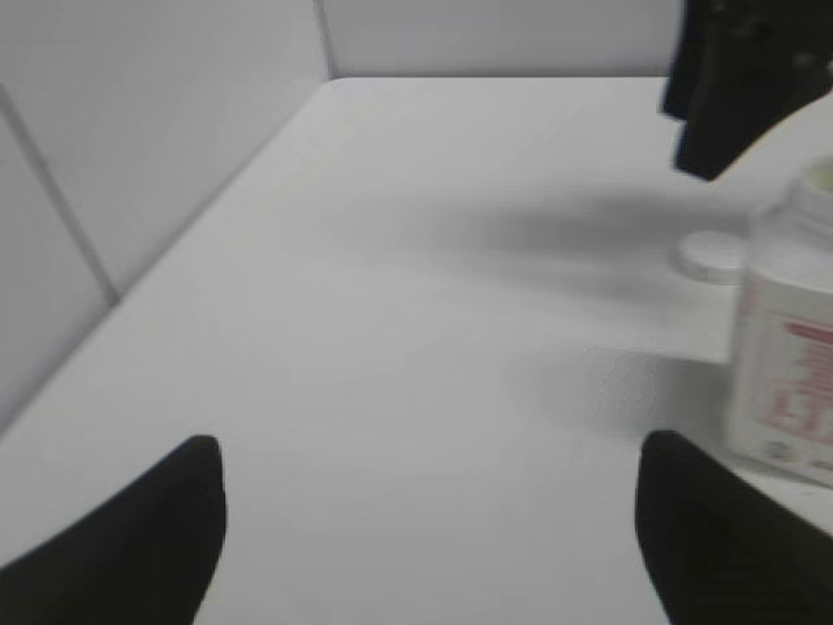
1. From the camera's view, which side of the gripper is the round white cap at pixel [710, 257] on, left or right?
right
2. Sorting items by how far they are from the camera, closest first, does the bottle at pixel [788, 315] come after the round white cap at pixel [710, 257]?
no
